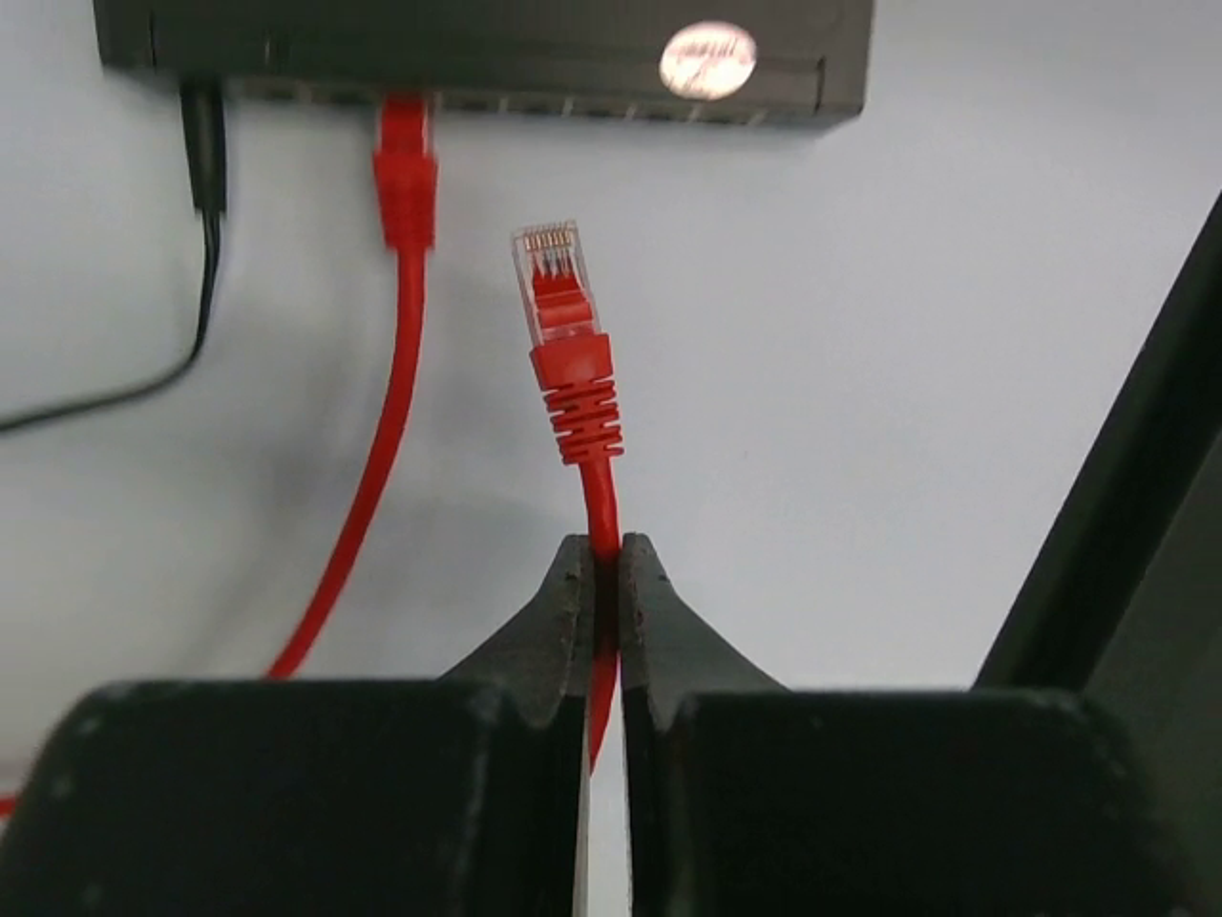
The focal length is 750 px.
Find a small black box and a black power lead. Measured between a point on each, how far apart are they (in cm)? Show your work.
Small black box: pixel (715, 62), depth ≈ 15.9 cm
Black power lead: pixel (201, 94), depth ≈ 16.5 cm
Difference in the image plane ≈ 11.3 cm
Depth difference = 16.5 − 15.9 = 0.6 cm
Total distance = √(difference in the image plane² + depth difference²) = √(11.3² + 0.6²) = 11.3 cm
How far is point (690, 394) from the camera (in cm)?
19.9
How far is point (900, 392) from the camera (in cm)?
20.4
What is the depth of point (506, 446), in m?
0.198
